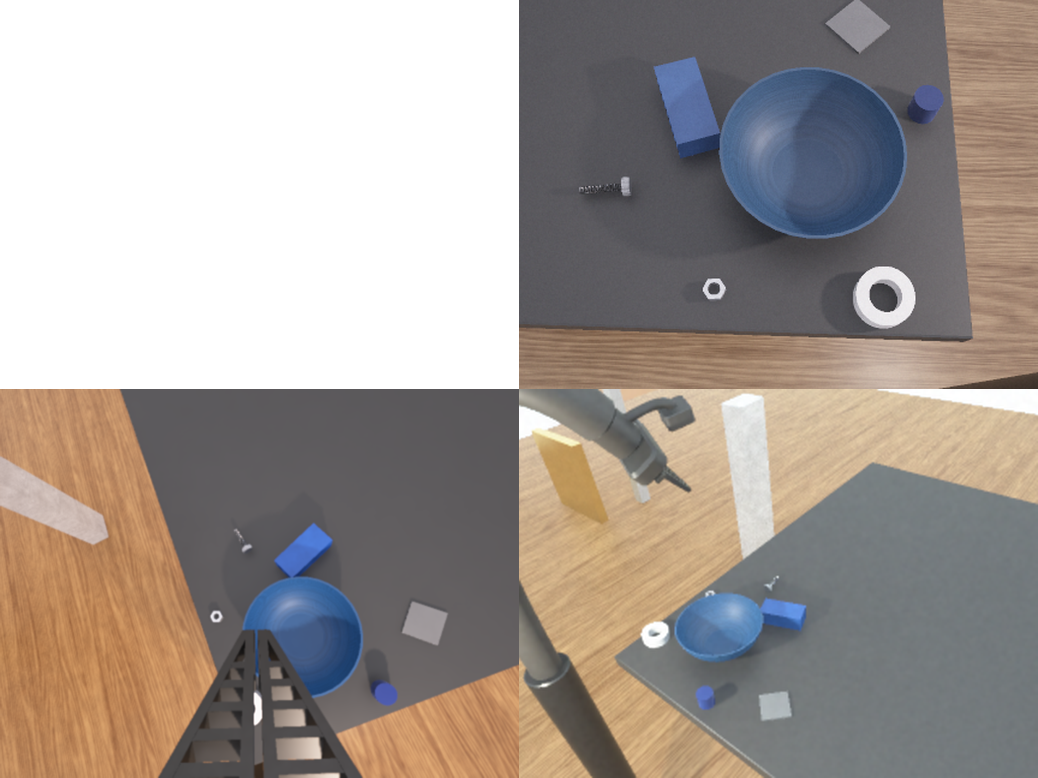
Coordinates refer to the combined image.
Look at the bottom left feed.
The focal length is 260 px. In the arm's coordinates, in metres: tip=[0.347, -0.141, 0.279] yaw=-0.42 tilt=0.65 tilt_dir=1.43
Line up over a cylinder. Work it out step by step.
Cylinder: pixel (383, 692)
Going straight down, the gripper lands at: (297, 636)
Offset right in the picture ~ 0.124 m
Offset up in the picture ~ -0.084 m
Picture right, in the arm's axes = (cos(yaw), sin(yaw)) = (cos(-0.42), sin(-0.42)) = (0.913, -0.408)
Picture up, in the arm's axes = (-sin(yaw), cos(yaw)) = (0.408, 0.913)
Move = offset right * picture right + offset up * picture up = 0.124 * (0.913, -0.408) + (-0.084) * (0.408, 0.913) = (0.079, -0.127) m
Goal = tip + move = (0.347, -0.141) + (0.079, -0.127) = (0.426, -0.268) m
Length of the move = sqrt(0.079**2 + (-0.127)**2) = 0.150 m
Lined up already (within 0.02 m)? 0.150 >= 0.02, so no
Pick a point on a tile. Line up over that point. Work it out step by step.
Tile: pixel (424, 623)
Going straight down, the gripper lands at: (297, 636)
Offset right in the picture ~ 0.202 m
Offset up in the picture ~ 0.017 m
Picture right, in the arm's axes = (cos(yaw), sin(yaw)) = (cos(-0.42), sin(-0.42)) = (0.913, -0.408)
Picture up, in the arm's axes = (-sin(yaw), cos(yaw)) = (0.408, 0.913)
Move = offset right * picture right + offset up * picture up = 0.202 * (0.913, -0.408) + 0.017 * (0.408, 0.913) = (0.191, -0.067) m
Goal = tip + move = (0.347, -0.141) + (0.191, -0.067) = (0.538, -0.208) m
Length of the move = sqrt(0.191**2 + (-0.067)**2) = 0.202 m
Lined up already (within 0.02 m)? 0.202 >= 0.02, so no
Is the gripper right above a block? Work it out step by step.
Block: pixel (303, 551)
Going straight down, the gripper lands at: (297, 636)
Offset right in the picture ~ 0.018 m
Offset up in the picture ~ 0.143 m
Picture right, in the arm's axes = (cos(yaw), sin(yaw)) = (cos(-0.42), sin(-0.42)) = (0.913, -0.408)
Picture up, in the arm's axes = (-sin(yaw), cos(yaw)) = (0.408, 0.913)
Move = offset right * picture right + offset up * picture up = 0.018 * (0.913, -0.408) + 0.143 * (0.408, 0.913) = (0.075, 0.123) m
Goal = tip + move = (0.347, -0.141) + (0.075, 0.123) = (0.422, -0.018) m
Length of the move = sqrt(0.075**2 + 0.123**2) = 0.144 m
Lined up (within 0.02 m)? 0.144 >= 0.02, so no
